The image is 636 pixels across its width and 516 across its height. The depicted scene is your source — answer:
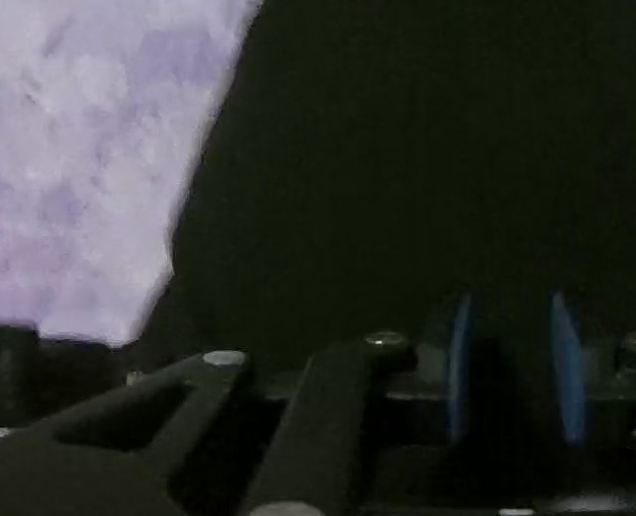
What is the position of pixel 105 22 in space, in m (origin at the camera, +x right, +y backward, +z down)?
(-0.154, -0.481, -0.155)

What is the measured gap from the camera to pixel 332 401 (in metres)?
0.085

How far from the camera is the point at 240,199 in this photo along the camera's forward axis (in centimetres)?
23.5

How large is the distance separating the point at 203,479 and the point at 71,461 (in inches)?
0.57

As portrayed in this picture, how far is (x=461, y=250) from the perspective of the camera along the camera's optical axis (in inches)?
7.26

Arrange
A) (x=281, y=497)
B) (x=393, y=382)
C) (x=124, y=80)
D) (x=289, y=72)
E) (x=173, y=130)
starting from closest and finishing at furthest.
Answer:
(x=281, y=497) → (x=393, y=382) → (x=289, y=72) → (x=173, y=130) → (x=124, y=80)

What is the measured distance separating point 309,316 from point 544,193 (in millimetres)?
70

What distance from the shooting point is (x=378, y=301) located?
0.190 meters

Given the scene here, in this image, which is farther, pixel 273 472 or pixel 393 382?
pixel 393 382

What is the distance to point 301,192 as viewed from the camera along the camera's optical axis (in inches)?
8.79

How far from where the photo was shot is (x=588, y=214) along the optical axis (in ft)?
0.565

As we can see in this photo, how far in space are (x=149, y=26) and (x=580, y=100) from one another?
32.2cm

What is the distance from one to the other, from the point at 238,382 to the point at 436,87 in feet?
0.495

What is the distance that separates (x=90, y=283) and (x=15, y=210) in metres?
0.109

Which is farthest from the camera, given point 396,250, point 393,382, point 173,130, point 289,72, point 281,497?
point 173,130

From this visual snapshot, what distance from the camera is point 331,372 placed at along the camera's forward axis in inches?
3.66

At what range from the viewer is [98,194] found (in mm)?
350

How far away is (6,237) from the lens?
0.367 metres

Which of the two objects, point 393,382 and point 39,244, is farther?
point 39,244

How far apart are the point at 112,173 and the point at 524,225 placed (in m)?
0.236

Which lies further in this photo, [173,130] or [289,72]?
[173,130]

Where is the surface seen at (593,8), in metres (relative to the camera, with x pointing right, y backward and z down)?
(0.083, -0.205, -0.076)

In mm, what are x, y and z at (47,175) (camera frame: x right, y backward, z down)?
(-151, -388, -39)
